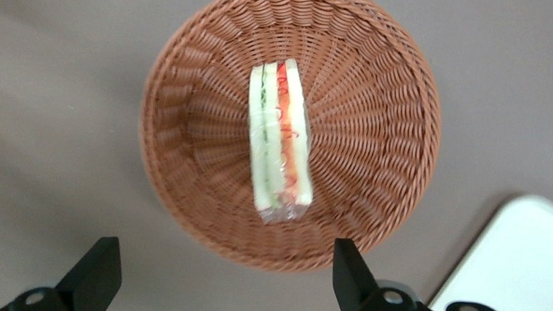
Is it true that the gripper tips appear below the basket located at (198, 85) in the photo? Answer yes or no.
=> yes
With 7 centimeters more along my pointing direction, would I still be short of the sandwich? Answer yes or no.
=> yes
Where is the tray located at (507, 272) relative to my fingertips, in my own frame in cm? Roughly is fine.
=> 31 right, 16 down and 24 forward
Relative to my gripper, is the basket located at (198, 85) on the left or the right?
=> left
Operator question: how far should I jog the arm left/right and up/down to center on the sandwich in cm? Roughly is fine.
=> 3 right and 2 up
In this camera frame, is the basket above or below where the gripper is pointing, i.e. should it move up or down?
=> up
